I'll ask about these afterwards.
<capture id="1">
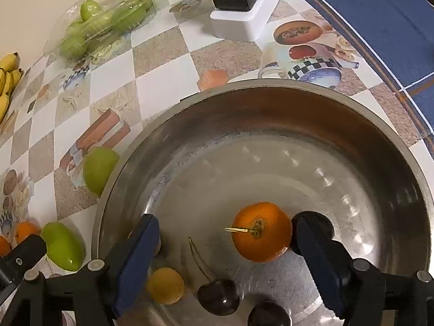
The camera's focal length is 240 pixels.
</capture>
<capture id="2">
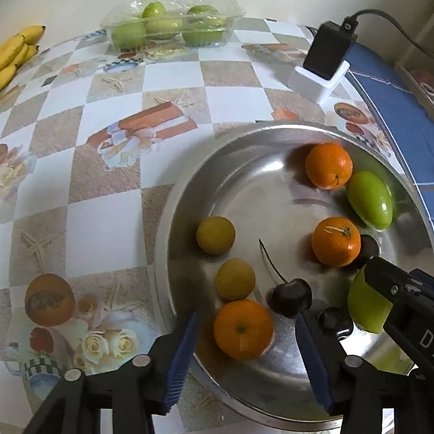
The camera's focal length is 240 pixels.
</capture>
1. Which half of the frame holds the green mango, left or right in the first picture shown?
Left.
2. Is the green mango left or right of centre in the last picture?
Right.
